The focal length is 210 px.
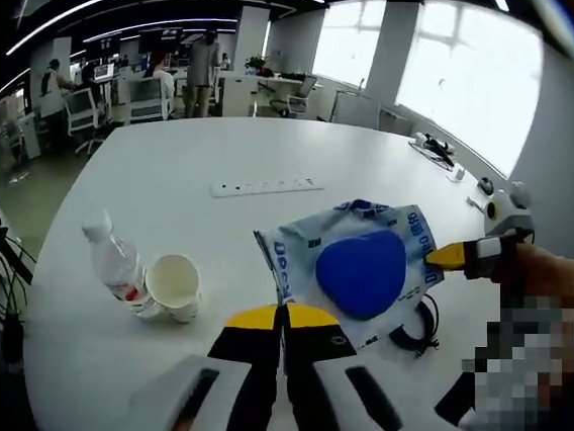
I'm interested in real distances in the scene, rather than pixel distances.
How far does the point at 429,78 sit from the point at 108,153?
3060 mm

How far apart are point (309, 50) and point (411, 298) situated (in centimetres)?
527.0

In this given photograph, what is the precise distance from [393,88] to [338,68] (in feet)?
4.876

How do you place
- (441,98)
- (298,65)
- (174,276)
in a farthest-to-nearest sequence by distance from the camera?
(298,65)
(441,98)
(174,276)

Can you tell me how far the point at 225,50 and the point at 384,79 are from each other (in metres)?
4.442

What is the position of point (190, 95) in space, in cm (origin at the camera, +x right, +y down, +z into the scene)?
(-119.4, -148.2, 214.7)

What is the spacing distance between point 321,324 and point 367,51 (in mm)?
3845

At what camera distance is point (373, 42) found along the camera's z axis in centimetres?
233.9

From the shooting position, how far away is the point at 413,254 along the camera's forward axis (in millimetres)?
205

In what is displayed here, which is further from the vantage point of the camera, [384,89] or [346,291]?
[384,89]

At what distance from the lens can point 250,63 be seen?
2863 mm

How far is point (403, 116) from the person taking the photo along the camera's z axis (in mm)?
2157

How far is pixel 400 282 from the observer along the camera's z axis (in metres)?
0.182

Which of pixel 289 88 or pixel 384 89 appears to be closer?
pixel 384 89

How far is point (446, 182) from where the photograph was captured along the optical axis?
0.884 metres

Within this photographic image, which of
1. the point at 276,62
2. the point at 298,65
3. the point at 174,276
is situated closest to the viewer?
the point at 174,276

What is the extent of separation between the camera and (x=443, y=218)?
59.6cm

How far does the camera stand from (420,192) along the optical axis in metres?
0.699

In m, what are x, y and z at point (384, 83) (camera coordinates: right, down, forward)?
(1.409, -1.871, 2.389)

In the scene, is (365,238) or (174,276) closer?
(365,238)

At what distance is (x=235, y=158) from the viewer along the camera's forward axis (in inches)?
23.73

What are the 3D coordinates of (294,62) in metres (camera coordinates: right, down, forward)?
(0.213, -3.855, 4.376)

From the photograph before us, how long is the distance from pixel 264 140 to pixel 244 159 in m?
0.177
